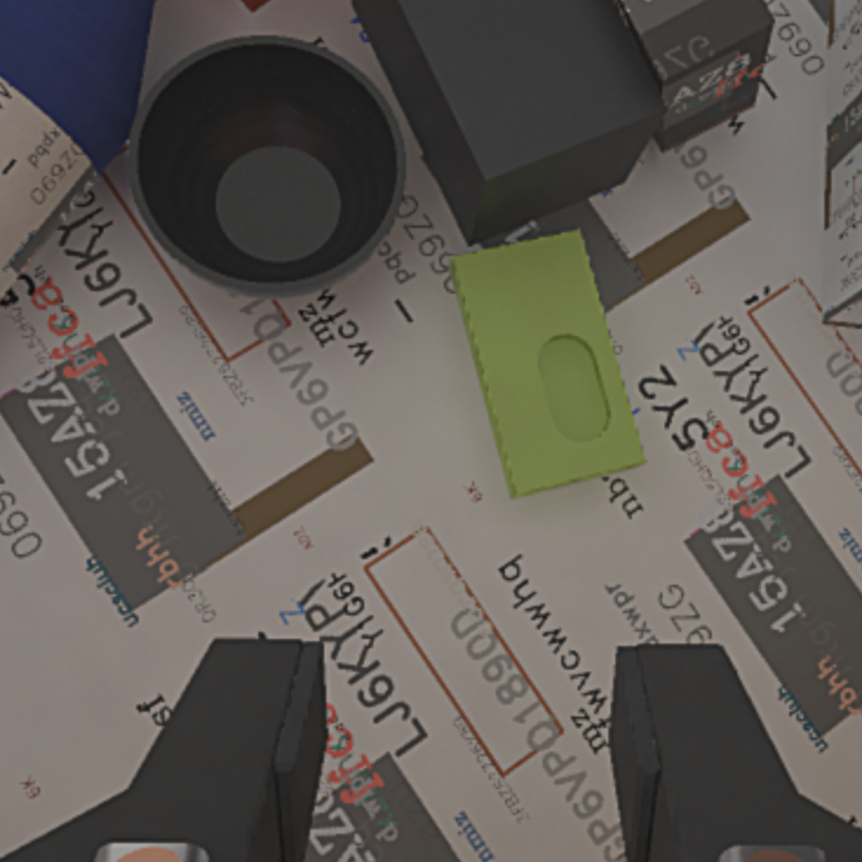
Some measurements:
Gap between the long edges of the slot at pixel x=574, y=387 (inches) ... 0.8 inches
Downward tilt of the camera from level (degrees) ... 79 degrees
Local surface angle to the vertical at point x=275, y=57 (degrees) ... 8 degrees
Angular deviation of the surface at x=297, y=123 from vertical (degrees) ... 47 degrees
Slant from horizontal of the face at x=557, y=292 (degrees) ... 0 degrees
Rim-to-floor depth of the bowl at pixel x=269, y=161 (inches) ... 1.3 inches
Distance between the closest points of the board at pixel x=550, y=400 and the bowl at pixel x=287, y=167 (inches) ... 0.9 inches
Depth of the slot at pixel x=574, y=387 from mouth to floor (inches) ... 0.2 inches
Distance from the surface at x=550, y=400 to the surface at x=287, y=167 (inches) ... 4.8 inches
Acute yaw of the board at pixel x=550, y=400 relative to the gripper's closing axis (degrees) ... 74 degrees
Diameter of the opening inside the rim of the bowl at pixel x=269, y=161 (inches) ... 3.2 inches
